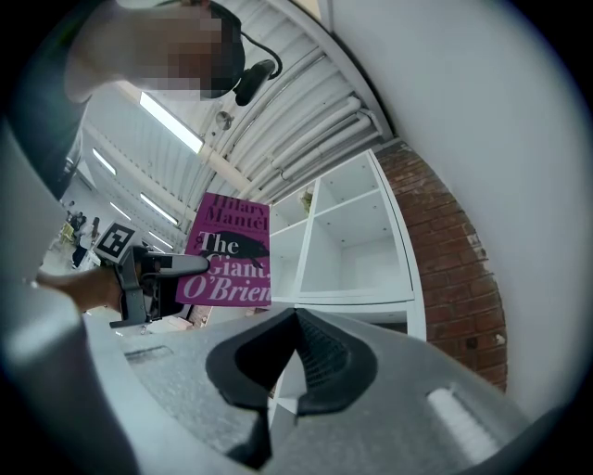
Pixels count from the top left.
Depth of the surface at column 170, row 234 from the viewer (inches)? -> 166.8 inches.
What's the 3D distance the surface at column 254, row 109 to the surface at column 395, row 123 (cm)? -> 144.0 centimetres.
